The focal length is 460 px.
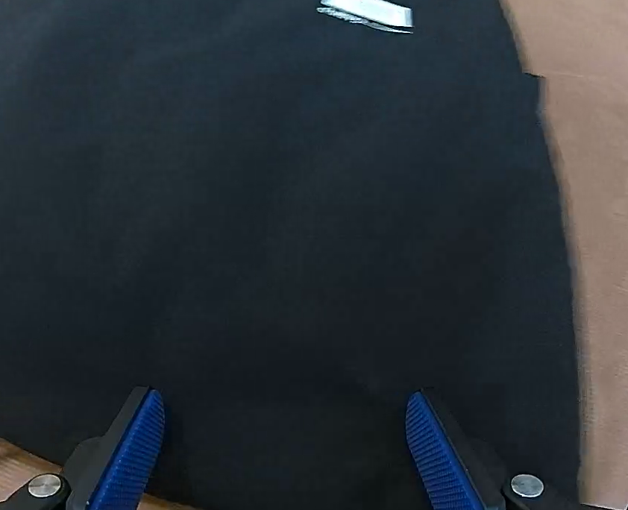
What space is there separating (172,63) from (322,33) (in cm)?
6.5

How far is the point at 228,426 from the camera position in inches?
5.13

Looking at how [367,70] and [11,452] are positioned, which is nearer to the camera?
[11,452]

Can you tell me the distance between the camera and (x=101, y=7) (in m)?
0.187

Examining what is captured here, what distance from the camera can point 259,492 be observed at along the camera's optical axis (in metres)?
0.123

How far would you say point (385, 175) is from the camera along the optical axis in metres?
0.162

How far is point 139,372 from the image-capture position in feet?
0.433

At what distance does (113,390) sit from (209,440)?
0.109ft

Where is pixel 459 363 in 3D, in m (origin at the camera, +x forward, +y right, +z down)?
(0.144, 0.047, 0.034)

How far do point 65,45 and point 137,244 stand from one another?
111 mm

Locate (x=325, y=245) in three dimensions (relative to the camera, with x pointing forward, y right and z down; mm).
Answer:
(150, 4, -3)

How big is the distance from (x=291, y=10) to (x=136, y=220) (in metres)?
0.122

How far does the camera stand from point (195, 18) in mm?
188

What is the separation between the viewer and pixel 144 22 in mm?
185

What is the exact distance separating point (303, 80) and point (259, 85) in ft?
0.057

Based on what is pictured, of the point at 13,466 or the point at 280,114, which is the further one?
the point at 280,114

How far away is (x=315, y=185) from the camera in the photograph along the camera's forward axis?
157mm

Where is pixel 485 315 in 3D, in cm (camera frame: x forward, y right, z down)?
(15.1, 5.8, 2.0)

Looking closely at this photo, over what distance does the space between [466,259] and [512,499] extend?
0.313ft

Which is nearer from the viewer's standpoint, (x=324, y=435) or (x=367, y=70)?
(x=324, y=435)

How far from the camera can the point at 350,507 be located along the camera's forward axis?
124 millimetres
